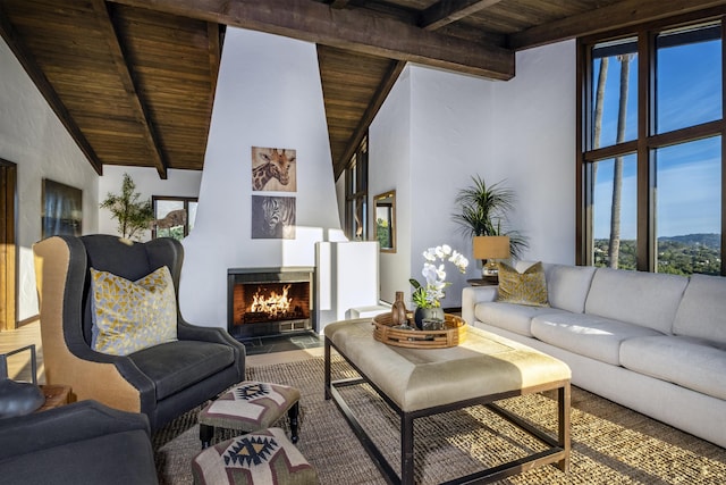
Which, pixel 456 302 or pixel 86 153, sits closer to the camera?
pixel 456 302

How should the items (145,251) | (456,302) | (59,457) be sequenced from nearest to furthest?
1. (59,457)
2. (145,251)
3. (456,302)

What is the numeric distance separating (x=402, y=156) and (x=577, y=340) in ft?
11.9

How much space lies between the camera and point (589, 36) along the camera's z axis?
425cm

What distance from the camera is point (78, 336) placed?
1.93 meters

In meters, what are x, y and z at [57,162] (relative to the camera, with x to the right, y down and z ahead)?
(-4.61, -1.20, 5.66)

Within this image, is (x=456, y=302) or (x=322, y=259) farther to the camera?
(x=456, y=302)

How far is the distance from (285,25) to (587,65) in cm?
340

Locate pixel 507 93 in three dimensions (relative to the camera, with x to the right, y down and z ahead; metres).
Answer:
(2.07, -2.12, 5.37)

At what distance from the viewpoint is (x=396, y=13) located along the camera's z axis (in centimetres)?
451

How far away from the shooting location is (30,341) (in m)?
4.00

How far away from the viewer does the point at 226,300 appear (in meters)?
4.11

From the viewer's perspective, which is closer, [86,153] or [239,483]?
[239,483]

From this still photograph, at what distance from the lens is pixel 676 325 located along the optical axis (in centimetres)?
254

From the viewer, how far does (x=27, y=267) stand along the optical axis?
480 cm

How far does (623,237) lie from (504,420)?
2.79 metres

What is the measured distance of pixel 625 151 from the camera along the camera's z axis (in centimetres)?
388

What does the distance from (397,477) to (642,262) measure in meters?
3.48

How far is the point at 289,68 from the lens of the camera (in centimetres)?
451

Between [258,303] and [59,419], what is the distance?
3.07m

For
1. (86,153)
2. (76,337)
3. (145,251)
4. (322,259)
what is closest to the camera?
(76,337)

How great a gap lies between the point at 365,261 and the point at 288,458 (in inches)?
123

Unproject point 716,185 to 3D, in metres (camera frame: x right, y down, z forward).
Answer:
(3.03, -0.49, 3.22)
